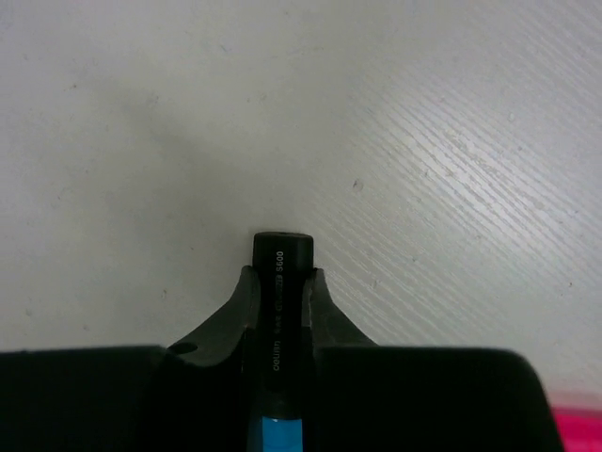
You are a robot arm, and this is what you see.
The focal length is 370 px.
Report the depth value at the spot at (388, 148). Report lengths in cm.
14.6 cm
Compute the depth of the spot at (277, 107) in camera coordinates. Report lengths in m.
0.146 m
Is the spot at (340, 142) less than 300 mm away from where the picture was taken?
yes
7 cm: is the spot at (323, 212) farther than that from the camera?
yes
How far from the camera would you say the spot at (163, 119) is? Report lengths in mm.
149 mm
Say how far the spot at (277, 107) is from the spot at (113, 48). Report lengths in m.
0.070 m
